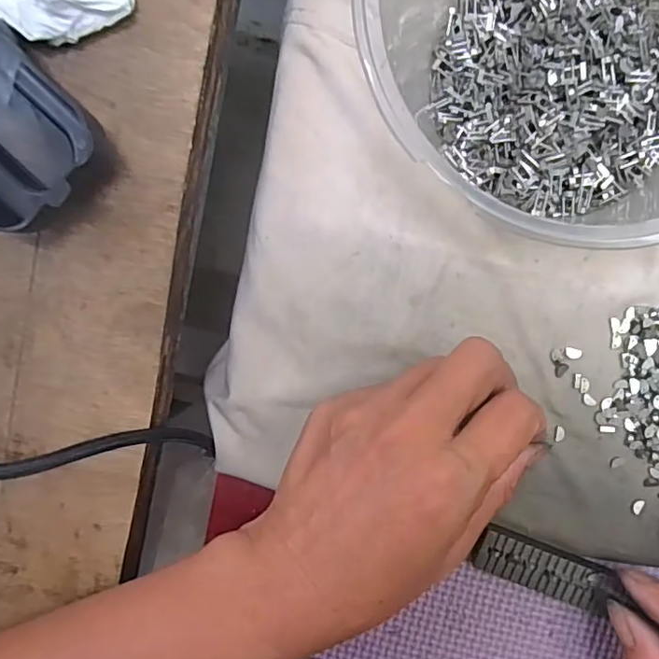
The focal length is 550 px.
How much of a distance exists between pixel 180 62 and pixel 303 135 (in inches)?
2.08

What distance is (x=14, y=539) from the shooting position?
24.0cm

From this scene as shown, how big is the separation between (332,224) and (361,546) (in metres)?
0.13

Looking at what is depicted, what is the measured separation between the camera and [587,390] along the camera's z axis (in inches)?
8.48

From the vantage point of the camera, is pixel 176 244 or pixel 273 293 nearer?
pixel 176 244

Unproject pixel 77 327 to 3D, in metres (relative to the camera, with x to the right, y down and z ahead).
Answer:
(-0.094, 0.000, 0.228)

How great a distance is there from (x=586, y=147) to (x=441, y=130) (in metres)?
0.06

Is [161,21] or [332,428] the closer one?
[332,428]

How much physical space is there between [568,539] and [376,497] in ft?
0.35

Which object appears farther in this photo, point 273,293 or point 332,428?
point 273,293

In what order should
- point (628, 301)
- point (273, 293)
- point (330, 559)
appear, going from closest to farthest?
1. point (330, 559)
2. point (628, 301)
3. point (273, 293)

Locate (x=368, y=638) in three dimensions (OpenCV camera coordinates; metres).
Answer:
(0.018, 0.140, 0.243)

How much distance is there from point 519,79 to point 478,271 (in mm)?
74

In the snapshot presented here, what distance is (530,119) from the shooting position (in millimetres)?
202

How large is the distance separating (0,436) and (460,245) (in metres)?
0.20

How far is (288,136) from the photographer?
24.3 cm

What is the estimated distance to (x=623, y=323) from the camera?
211mm

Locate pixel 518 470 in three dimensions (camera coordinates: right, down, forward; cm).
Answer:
(7.5, 5.6, 20.5)

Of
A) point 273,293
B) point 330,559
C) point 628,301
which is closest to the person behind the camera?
point 330,559

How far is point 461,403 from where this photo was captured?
18.3cm

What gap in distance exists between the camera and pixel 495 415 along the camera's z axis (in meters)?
0.18

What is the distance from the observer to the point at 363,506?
0.18 m

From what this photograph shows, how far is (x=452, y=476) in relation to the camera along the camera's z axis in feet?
0.54
